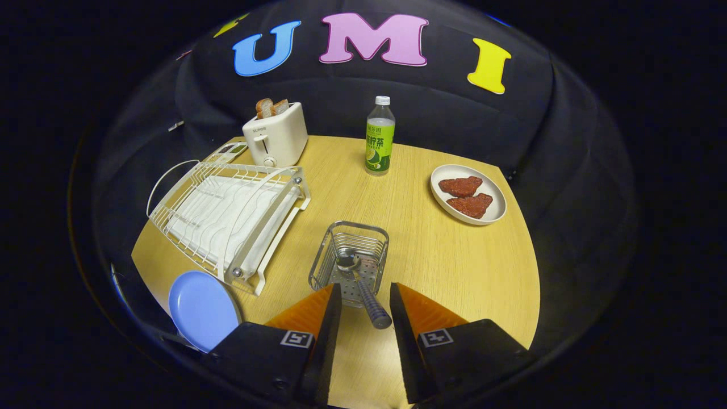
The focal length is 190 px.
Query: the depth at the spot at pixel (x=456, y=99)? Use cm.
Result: 46.9 centimeters.
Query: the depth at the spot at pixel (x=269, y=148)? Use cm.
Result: 37.7 centimeters.
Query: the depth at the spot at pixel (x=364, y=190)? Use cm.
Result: 41.0 centimeters.
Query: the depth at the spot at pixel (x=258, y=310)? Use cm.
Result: 20.5 centimeters.
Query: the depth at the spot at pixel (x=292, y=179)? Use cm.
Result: 30.9 centimeters.
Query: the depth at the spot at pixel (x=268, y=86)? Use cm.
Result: 46.9 centimeters.
